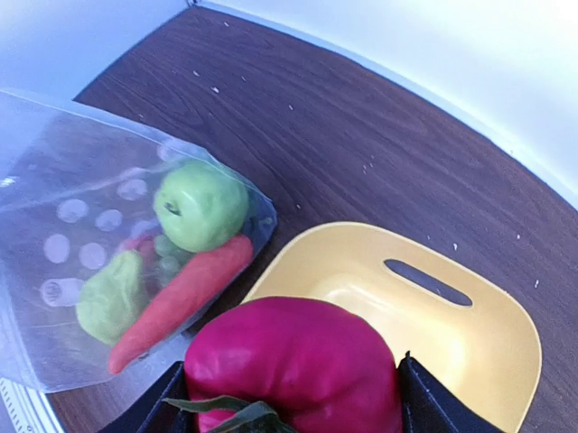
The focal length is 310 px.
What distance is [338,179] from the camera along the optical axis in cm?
35.5

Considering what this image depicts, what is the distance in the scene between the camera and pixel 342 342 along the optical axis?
0.077 m

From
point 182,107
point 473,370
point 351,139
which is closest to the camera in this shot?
point 473,370

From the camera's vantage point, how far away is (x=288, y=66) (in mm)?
452

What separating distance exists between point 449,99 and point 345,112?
0.156 metres

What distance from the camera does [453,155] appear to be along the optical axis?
0.344 m

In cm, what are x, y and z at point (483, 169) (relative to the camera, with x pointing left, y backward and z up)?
(-23.7, -33.0, 5.7)

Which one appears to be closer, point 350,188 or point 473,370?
point 473,370

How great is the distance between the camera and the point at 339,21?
0.421 meters

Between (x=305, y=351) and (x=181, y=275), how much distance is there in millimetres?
199

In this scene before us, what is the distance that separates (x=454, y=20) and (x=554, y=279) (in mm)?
327

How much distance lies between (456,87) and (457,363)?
0.347m

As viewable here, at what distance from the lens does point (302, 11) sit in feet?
1.499

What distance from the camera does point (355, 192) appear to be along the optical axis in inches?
13.59

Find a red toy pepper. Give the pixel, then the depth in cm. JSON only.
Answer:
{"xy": [293, 366], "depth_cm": 7.1}

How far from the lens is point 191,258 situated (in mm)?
251

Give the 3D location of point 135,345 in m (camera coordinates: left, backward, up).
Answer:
(0.126, -0.208, -0.105)
